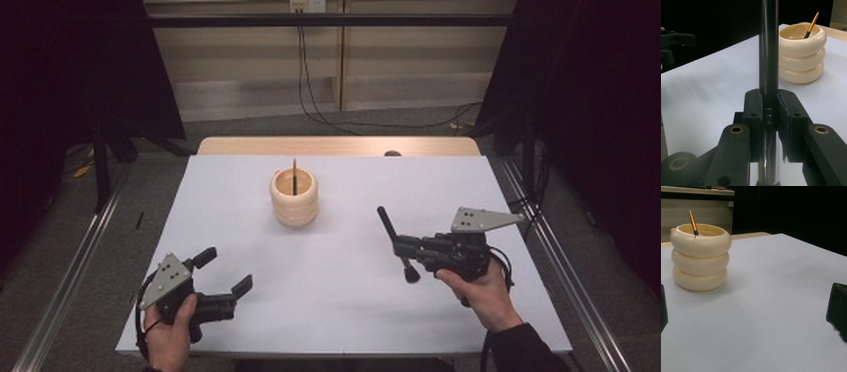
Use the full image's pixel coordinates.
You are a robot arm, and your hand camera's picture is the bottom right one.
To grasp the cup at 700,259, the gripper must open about 3.8 in.
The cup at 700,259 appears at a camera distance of 10.4 in.
